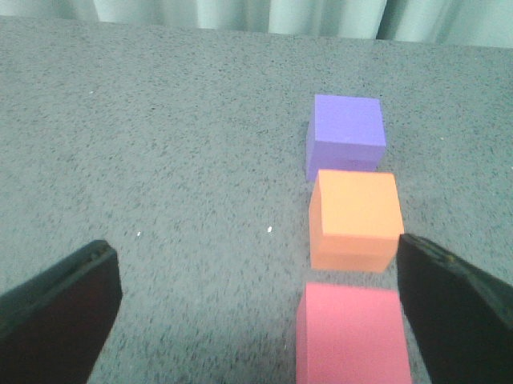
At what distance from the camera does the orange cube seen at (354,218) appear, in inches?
11.1 inches.
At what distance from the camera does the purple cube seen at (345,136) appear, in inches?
13.3 inches.
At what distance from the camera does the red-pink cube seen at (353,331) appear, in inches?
9.3 inches.
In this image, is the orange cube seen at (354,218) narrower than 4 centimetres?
No.
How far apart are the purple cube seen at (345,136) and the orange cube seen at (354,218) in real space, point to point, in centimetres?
8.4 centimetres.
